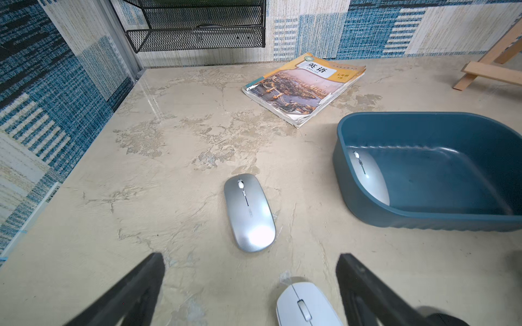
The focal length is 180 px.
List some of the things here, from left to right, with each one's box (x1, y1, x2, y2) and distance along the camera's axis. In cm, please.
1. silver computer mouse: [224, 174, 276, 252], 23.8 cm
2. white computer mouse: [276, 282, 343, 326], 18.1 cm
3. silver computer mouse: [349, 148, 390, 205], 25.9 cm

